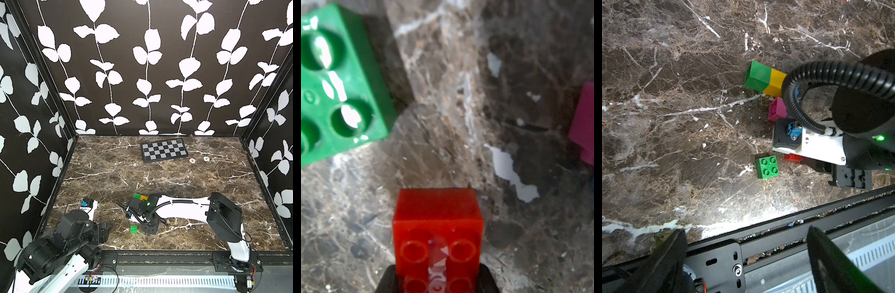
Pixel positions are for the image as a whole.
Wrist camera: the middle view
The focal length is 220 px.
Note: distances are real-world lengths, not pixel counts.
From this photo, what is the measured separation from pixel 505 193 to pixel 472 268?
0.101 ft

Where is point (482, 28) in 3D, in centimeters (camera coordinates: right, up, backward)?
(1.1, 3.4, -7.0)

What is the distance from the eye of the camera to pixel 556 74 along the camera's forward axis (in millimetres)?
77

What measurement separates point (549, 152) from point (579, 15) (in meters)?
0.043

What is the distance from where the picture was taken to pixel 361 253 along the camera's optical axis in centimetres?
9.8

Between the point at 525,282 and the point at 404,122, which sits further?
the point at 525,282

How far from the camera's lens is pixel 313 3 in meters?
0.062

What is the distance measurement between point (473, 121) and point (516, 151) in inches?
0.82

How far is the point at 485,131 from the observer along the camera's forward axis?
8.2cm

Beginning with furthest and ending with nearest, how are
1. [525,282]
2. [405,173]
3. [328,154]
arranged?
[525,282] → [405,173] → [328,154]

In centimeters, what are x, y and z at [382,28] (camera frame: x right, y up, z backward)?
(-2.0, 3.4, -6.7)

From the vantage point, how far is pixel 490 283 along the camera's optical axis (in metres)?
0.080

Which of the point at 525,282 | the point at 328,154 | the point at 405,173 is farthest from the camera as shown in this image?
the point at 525,282

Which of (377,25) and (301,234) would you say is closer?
(377,25)

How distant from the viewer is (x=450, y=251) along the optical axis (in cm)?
7.5

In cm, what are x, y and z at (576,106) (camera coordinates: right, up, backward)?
(4.6, 1.3, -8.2)

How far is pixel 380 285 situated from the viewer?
7.7cm

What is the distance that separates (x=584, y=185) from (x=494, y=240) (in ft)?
0.145

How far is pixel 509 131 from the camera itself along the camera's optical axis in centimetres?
8.3

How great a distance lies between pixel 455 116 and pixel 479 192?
0.107 ft

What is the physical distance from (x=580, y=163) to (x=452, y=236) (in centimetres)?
5.9

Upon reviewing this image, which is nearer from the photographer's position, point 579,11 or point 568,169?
point 579,11

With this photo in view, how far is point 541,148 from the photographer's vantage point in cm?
8.7
